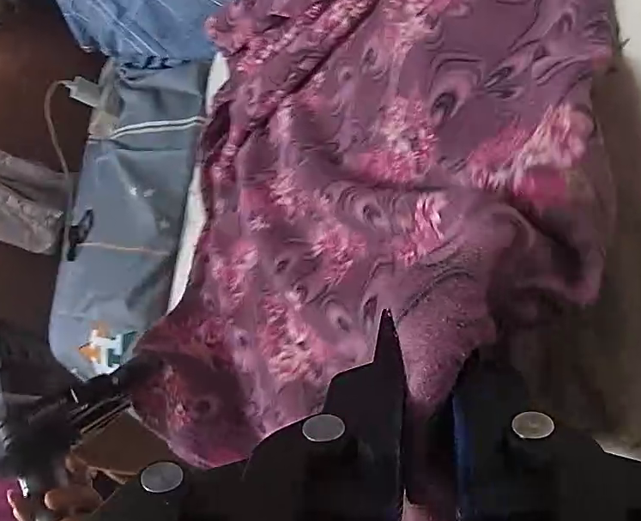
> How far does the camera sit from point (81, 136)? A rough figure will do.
94 centimeters
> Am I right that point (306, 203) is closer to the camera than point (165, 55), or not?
yes
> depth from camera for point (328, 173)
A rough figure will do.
29 centimeters
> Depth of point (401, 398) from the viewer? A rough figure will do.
9 centimeters
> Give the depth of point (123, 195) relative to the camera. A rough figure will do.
82 centimeters
